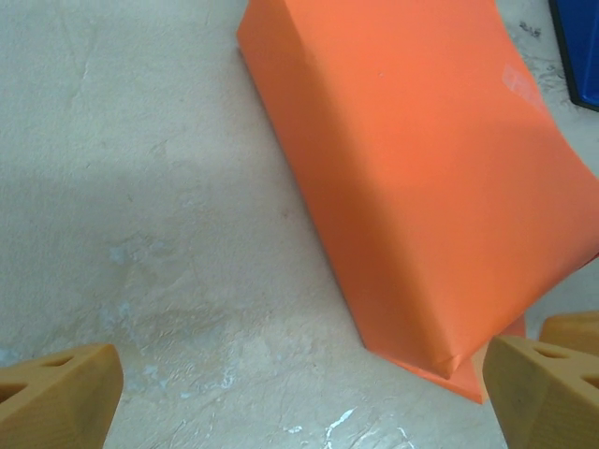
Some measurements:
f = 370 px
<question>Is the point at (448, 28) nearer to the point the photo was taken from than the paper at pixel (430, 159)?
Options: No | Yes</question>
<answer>No</answer>
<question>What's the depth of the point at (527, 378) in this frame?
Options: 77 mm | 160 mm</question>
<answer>77 mm</answer>
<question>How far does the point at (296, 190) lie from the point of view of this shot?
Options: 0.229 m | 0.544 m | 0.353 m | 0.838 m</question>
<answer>0.229 m</answer>
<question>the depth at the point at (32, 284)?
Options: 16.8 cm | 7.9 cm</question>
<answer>16.8 cm</answer>
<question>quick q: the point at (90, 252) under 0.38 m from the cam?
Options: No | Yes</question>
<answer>Yes</answer>
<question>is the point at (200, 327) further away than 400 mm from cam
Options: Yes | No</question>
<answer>No</answer>
